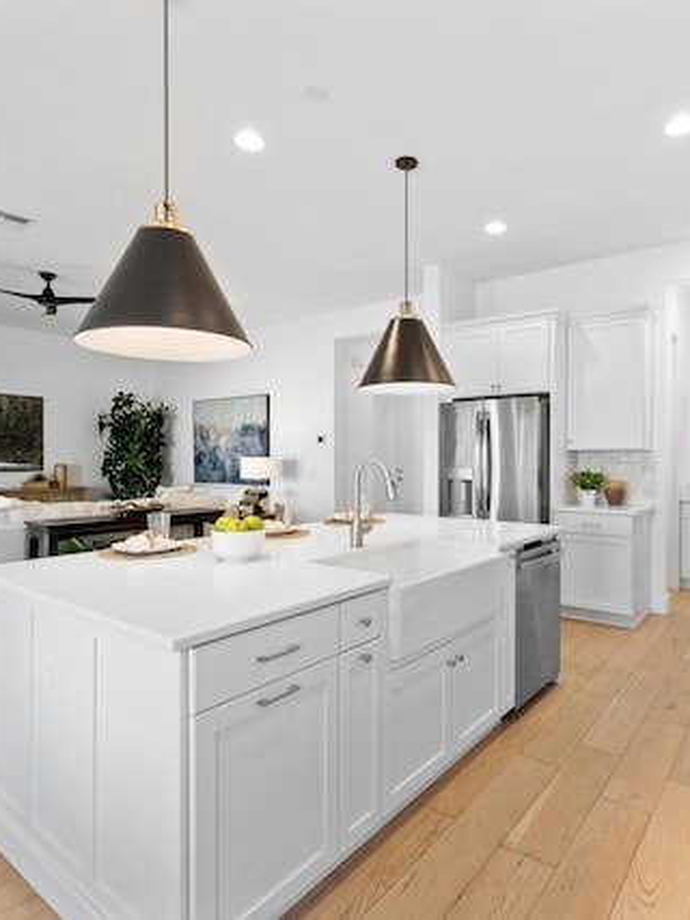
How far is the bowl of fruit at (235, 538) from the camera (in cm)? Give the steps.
Opposite edges: (210, 537), (266, 537)
True span ~ 20.7 cm
Span in the image = 266 - 210 = 56 px
Focal length ~ 580 px
Distance from the camera = focal length * true span / span in the image = 580 * 20.7 / 56 = 214.4 cm
